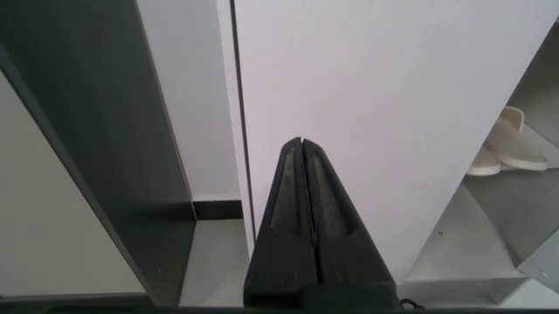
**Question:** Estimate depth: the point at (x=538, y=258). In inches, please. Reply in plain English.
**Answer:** The range from the camera to the point at (x=538, y=258) is 17.5 in.

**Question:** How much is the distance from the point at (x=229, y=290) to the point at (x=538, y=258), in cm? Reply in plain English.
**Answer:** Between the point at (x=229, y=290) and the point at (x=538, y=258), the distance is 53.7 cm.

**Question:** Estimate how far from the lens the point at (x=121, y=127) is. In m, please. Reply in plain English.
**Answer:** Relative to the camera, the point at (x=121, y=127) sits at a depth of 0.365 m.

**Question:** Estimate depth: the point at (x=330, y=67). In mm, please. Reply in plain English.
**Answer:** The distance from the camera to the point at (x=330, y=67) is 209 mm.

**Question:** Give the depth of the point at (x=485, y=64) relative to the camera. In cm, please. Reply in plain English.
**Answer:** From where the picture was taken, the point at (x=485, y=64) is about 21.3 cm away.

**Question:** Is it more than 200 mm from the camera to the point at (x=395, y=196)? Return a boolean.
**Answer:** true

